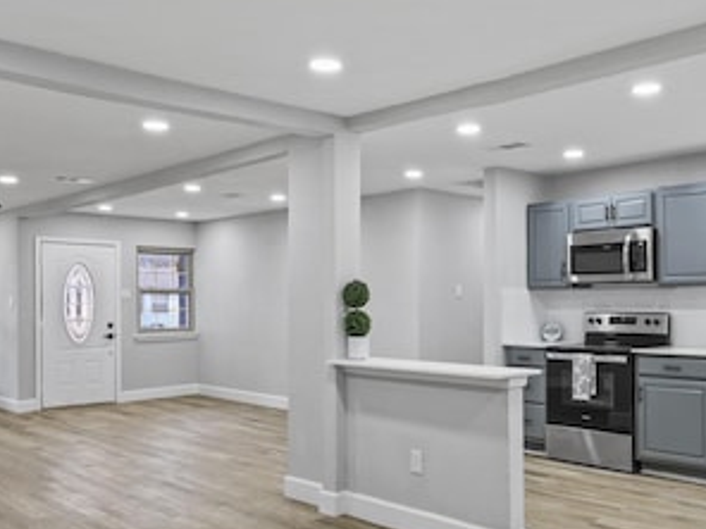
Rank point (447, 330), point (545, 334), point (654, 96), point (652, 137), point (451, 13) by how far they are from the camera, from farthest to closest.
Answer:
1. point (447, 330)
2. point (545, 334)
3. point (652, 137)
4. point (654, 96)
5. point (451, 13)

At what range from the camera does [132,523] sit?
468cm

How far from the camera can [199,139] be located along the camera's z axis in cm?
555

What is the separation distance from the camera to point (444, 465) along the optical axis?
164 inches

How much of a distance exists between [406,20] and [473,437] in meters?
2.09

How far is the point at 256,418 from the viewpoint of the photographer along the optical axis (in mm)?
8763

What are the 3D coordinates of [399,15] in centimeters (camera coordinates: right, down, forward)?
(20, -101, 329)

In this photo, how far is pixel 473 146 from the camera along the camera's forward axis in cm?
574

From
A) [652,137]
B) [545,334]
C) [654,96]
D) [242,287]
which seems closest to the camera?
[654,96]

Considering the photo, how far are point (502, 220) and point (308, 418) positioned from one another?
2660mm

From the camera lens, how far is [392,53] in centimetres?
375

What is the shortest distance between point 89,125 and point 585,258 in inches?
153

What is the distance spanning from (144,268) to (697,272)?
744 centimetres

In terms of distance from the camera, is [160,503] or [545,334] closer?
[160,503]

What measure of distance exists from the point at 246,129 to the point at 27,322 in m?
5.71

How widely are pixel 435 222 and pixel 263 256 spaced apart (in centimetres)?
273

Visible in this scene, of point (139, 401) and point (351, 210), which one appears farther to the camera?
point (139, 401)

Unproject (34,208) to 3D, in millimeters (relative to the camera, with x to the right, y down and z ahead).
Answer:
(-3582, -603, 9218)

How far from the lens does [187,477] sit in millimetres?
5830

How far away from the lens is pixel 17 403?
9500 millimetres

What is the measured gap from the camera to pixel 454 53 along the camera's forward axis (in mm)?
3750

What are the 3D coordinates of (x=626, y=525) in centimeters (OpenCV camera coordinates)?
(160, 152, 432)

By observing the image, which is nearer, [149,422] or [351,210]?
[351,210]
